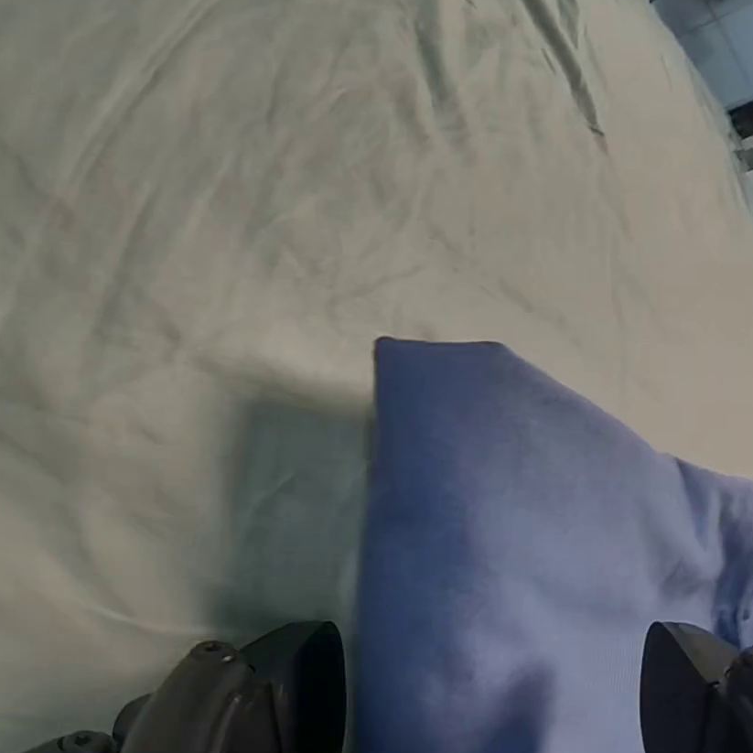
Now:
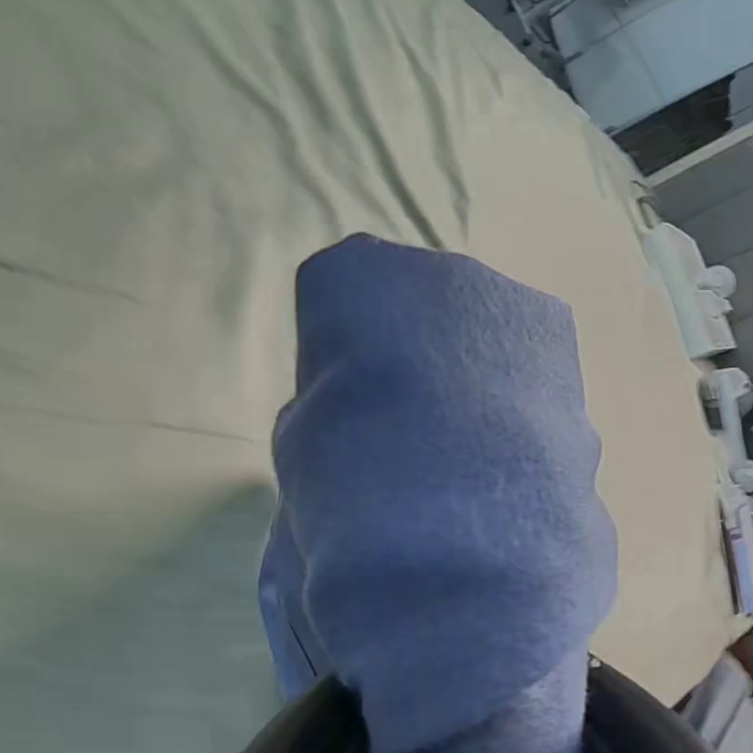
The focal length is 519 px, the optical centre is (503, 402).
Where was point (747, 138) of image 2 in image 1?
out of view
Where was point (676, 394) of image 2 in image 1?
out of view
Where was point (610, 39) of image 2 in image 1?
[703, 30]
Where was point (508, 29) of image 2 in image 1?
hidden
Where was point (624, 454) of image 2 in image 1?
[736, 367]
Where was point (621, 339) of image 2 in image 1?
[728, 249]
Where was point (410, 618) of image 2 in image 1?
moved
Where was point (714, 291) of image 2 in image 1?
out of view
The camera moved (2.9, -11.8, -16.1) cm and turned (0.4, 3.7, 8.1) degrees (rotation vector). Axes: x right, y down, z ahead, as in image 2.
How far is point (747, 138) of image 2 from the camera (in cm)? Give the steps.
In image 1: out of view, so can't triangulate
Depth: about 118.2 cm
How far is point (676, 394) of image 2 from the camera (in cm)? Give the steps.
In image 1: out of view, so can't triangulate
Depth: about 86.3 cm
